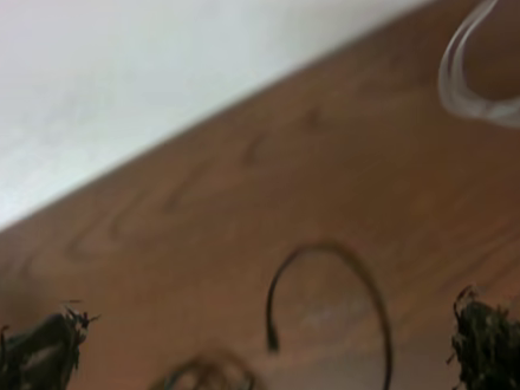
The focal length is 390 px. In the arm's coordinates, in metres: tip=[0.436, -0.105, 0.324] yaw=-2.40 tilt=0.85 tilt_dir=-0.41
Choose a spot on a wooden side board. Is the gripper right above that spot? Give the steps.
Wooden side board: pixel (465, 201)
Spot straight below the gripper: (399, 337)
Offset right in the image ~ 0.077 m
Offset up in the image ~ 0.129 m
Image right, in the arm's axes = (cos(yaw), sin(yaw)) = (cos(-2.40), sin(-2.40)) = (-0.737, -0.675)
Image up, in the arm's axes = (-sin(yaw), cos(yaw)) = (0.675, -0.737)
Move = offset right * image right + offset up * image up = 0.077 * (-0.737, -0.675) + 0.129 * (0.675, -0.737) = (0.030, -0.147) m
New position = tip + move = (0.436, -0.105) + (0.030, -0.147) = (0.466, -0.252) m
Length of the move = sqrt(0.030**2 + (-0.147)**2) = 0.150 m
Lined up (within 0.02 m)? 0.150 >= 0.02, so no
